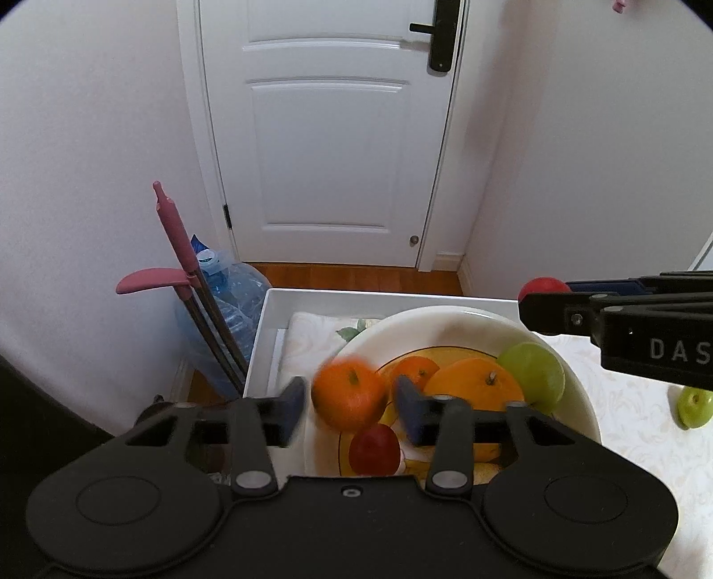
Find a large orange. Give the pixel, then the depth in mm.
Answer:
[475,385], 156 mm

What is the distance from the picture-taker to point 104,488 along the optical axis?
4.7cm

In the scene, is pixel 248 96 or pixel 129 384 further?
pixel 248 96

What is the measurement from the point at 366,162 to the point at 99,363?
96.7cm

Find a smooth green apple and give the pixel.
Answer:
[533,372]

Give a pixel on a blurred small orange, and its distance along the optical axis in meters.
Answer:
(350, 392), 0.136 meters

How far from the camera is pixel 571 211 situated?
1.988 ft

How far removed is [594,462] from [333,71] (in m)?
1.031

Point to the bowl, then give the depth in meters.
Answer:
(575,392), 0.198 meters

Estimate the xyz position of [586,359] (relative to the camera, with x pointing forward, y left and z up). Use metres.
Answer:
(0.251, -0.218, -0.046)

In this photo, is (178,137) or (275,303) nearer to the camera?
(275,303)

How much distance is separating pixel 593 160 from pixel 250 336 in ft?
2.796

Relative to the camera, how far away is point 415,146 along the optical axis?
971mm

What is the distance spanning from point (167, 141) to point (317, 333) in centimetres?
87.4

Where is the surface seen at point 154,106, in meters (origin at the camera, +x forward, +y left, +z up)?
(0.643, 0.525, 0.540)

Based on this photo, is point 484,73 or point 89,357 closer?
point 89,357

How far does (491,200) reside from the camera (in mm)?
1035

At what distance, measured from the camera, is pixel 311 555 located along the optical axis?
42 millimetres

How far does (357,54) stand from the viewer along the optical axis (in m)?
0.741

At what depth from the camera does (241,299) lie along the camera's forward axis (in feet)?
2.447

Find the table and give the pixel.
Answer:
[633, 428]

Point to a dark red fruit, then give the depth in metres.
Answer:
(373, 450), 0.172 metres

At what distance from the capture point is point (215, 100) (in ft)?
2.704
